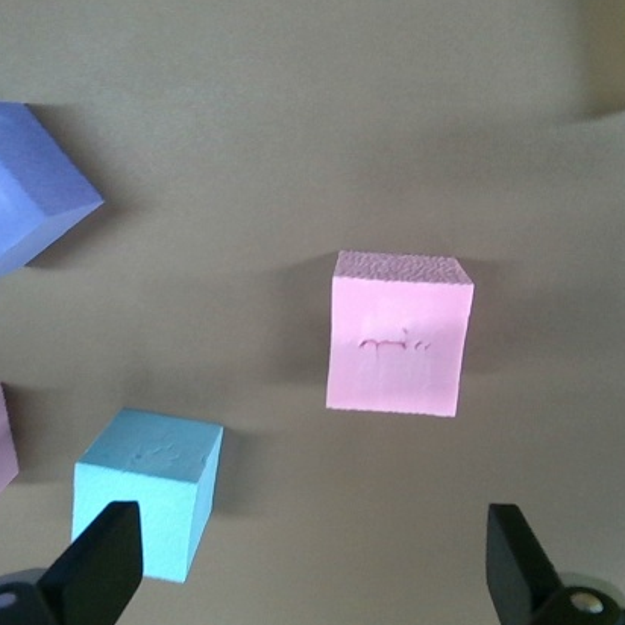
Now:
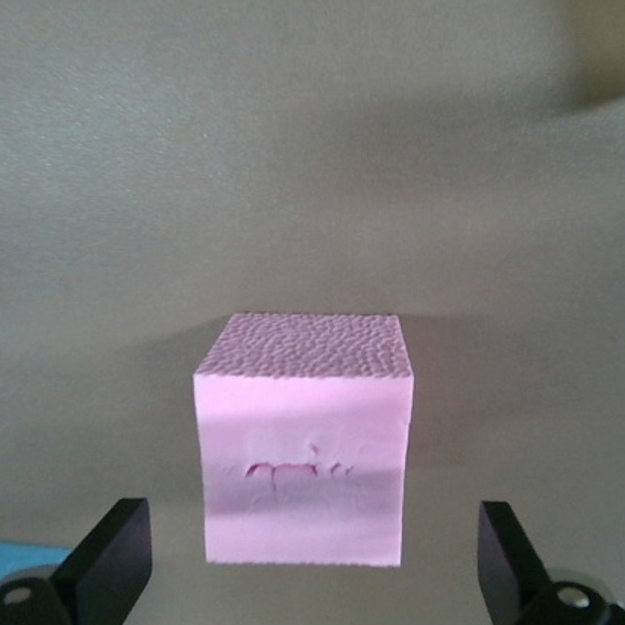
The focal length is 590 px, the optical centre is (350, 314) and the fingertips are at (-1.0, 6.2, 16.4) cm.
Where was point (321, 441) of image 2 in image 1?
[410, 326]
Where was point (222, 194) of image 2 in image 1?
[337, 167]
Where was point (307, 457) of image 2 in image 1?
[400, 336]
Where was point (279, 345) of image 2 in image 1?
[380, 266]
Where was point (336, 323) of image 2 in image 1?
[413, 259]
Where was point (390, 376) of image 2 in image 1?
[459, 284]
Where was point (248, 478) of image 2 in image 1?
[360, 349]
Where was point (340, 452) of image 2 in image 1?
[422, 334]
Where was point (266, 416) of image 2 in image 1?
[376, 307]
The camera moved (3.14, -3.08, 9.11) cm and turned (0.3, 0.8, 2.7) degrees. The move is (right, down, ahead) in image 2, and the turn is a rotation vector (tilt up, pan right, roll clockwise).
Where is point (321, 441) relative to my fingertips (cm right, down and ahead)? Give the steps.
Same point in image 1: (410, 326)
Lens distortion: small
Without the rotation = (410, 326) rotated by (-0.3, -0.8, -2.7) degrees = (402, 326)
Parallax in y = 326 - 441 = -115 px
Pixels from centre = 326 - 314 = 12 px
Depth = (focal length * move down - pixels from centre * move ahead) / parallax = (590 * (-3.08) - 12 * 9.11) / (-115) = (-1817.2 - 109.32) / (-115) = -1926.52 / (-115) = 16.8 cm
Right of the camera = (x - centre x) * depth / focal length = (321 - 350) * 16.8 / 590 = -0.8 cm
Down from the camera = (y - centre y) * depth / focal length = (441 - 314) * 16.8 / 590 = 3.6 cm
Offset = (right, down, depth) - fingertips = (-0.8, 3.6, 16.8) - (-1.0, 6.2, 16.4) = (0.2, -2.6, 0.4) cm
Between the fingers? no
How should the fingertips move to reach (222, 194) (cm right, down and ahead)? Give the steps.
Same point in image 1: (337, 167)
Lens distortion: small
Without the rotation = (337, 167) rotated by (-0.3, -0.8, -2.7) degrees = (322, 171)
Parallax in x = 322 - 222 = 100 px
Pixels from centre = 322 - 350 = -28 px
Depth = (focal length * move right - pixels from centre * move ahead) / parallax = (590 * 3.14 - (-28) * 9.11) / 100 = (1852.6 - (-255.08)) / 100 = 2107.68 / 100 = 21.1 cm
Right of the camera = (x - centre x) * depth / focal length = (222 - 350) * 21.1 / 590 = -4.6 cm
Down from the camera = (y - centre y) * depth / focal length = (194 - 314) * 21.1 / 590 = -4.3 cm
Offset = (right, down, depth) - fingertips = (-4.6, -4.3, 21.1) - (-1.0, 6.2, 16.4) = (-3.6, -10.5, 4.7) cm
Between the fingers? no
